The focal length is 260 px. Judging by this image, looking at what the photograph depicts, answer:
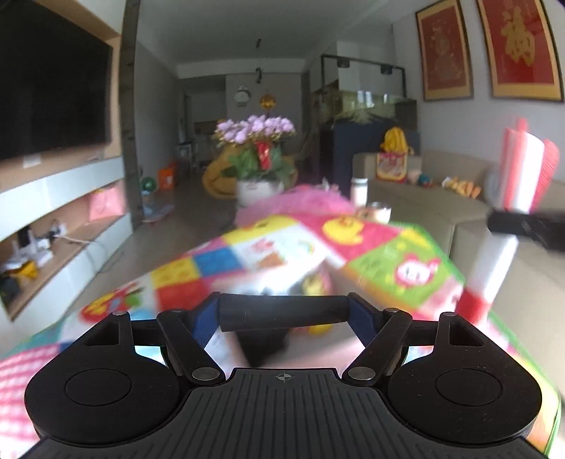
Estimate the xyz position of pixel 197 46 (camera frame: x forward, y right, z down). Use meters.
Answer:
(3.677, -1.507, -3.309)

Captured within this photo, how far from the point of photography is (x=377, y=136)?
2246 mm

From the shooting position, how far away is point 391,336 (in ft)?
0.257

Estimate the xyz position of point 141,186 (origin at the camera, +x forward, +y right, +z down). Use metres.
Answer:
(2.480, -1.493, -0.482)

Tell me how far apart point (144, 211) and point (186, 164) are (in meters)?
2.954

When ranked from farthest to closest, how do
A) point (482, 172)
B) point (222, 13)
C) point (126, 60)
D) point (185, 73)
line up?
point (185, 73) > point (222, 13) > point (126, 60) > point (482, 172)

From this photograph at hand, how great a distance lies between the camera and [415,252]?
57.4 cm

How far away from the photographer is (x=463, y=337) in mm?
75

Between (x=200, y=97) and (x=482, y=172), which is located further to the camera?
(x=200, y=97)

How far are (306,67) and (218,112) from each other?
2.143 metres

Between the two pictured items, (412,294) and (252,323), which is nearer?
(252,323)

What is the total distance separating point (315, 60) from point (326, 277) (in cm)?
504.5

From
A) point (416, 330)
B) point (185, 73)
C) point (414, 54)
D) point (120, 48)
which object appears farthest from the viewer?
point (185, 73)

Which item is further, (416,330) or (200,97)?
(200,97)

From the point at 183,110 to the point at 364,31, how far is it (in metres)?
4.129

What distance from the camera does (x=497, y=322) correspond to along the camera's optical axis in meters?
0.330

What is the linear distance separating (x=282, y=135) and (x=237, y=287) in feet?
3.418

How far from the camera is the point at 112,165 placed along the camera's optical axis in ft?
6.019

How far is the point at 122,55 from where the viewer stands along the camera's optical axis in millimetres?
1758

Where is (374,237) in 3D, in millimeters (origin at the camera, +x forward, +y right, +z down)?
(645, 235, 11)

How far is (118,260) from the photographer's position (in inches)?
66.72

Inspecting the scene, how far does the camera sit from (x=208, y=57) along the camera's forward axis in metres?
4.328

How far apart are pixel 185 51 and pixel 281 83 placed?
2.157m
